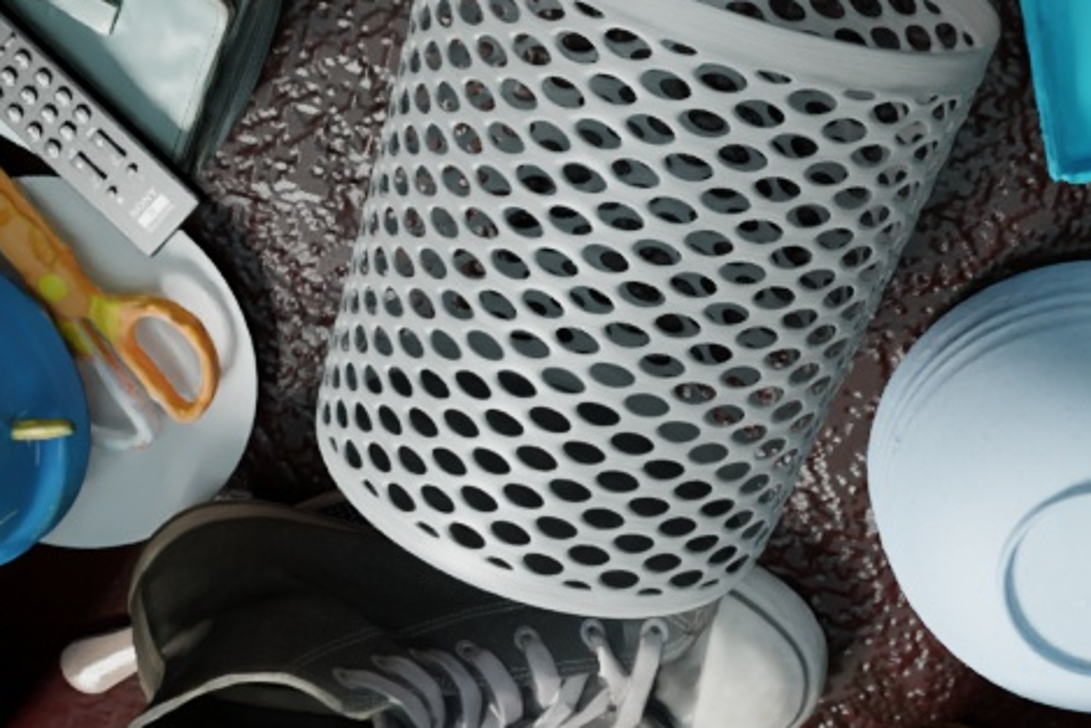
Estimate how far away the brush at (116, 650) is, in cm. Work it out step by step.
Edge pixels: (62, 678), (344, 504)
Actual size across the view: about 11.7 cm
Apparent size = sqrt((344 - 62)^2 + (678 - 504)^2) = 331 px
Focal length: about 2130 px
Distance from the camera = focal length * actual size / apparent size = 2130 * 11.7 / 331 = 75.3 cm
